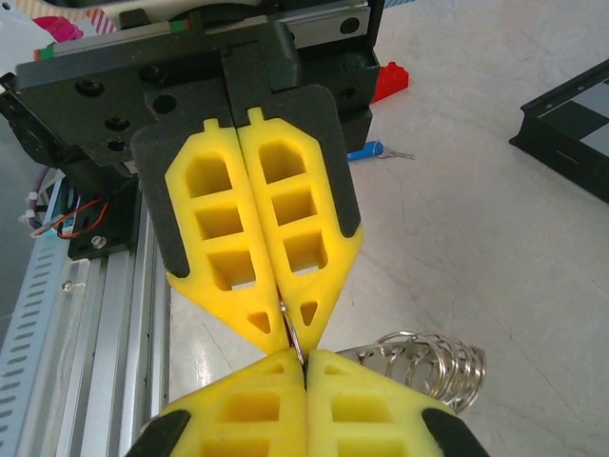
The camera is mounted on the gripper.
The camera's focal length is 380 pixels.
[request] Find the distance between the blue key @ (376, 151) and point (292, 330).
[A] 33 cm
[B] 5 cm
[C] 17 cm
[D] 9 cm
[reply] [A] 33 cm
[request] Am I right that point (292, 330) is closer to the camera than the blue key @ (376, 151), or not?
[A] No
[B] Yes
[reply] [B] Yes
[request] How far away from the viewer does point (284, 237) sit?
[A] 3 cm
[B] 18 cm
[C] 5 cm
[D] 9 cm
[reply] [D] 9 cm
[request] what is distance between point (270, 27) and point (284, 237)
[A] 6 cm
[B] 3 cm
[reply] [A] 6 cm
